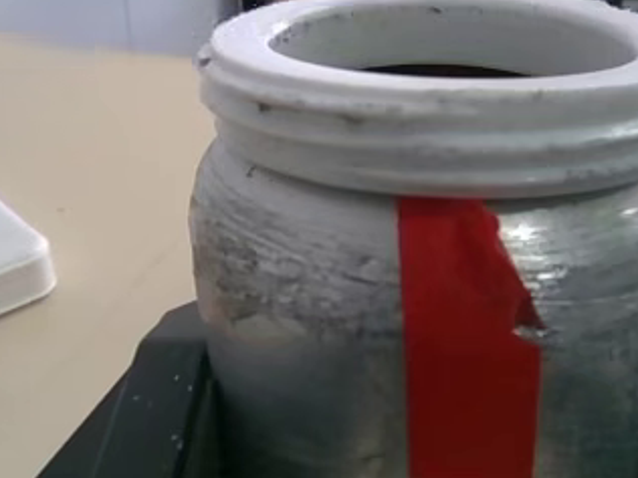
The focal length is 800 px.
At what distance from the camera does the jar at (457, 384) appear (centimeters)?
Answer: From the viewpoint of this photo, the jar at (457, 384) is 5.9 cm away.
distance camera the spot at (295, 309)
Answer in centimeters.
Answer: The range from the camera to the spot at (295, 309) is 6.1 cm.
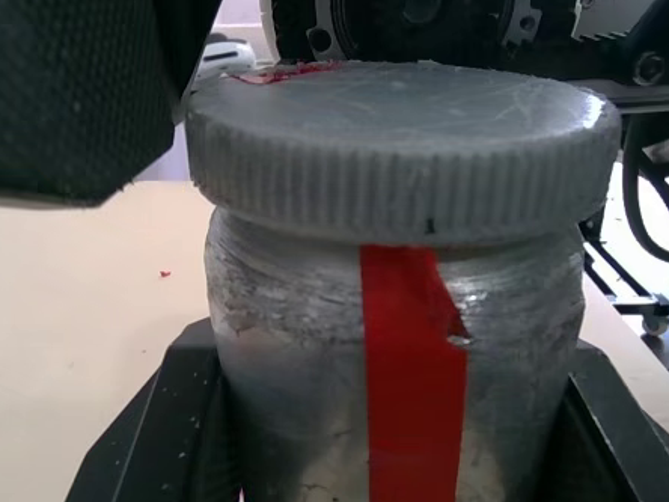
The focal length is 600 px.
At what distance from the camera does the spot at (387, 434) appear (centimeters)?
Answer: From the viewpoint of this photo, the spot at (387, 434) is 6.1 cm away.
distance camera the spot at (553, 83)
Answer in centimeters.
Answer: The range from the camera to the spot at (553, 83) is 7.8 cm.
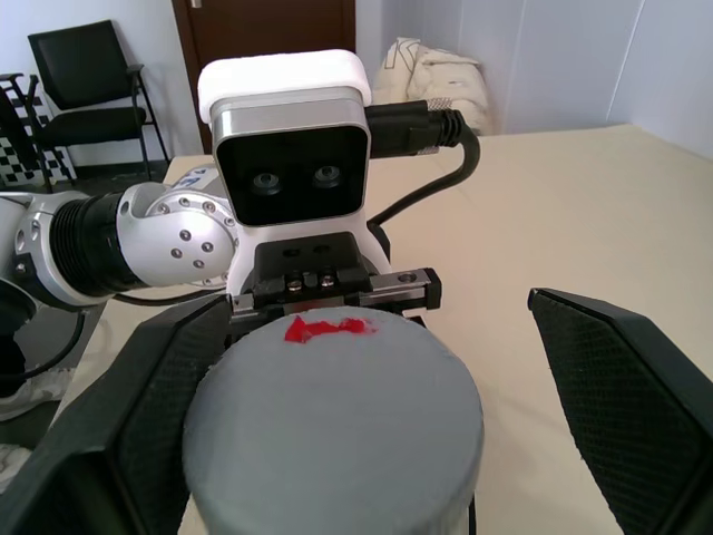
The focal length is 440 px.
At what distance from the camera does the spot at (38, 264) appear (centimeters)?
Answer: From the viewpoint of this photo, the spot at (38, 264) is 22.9 cm away.
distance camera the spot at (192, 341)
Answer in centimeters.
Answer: The range from the camera to the spot at (192, 341) is 7.5 cm.
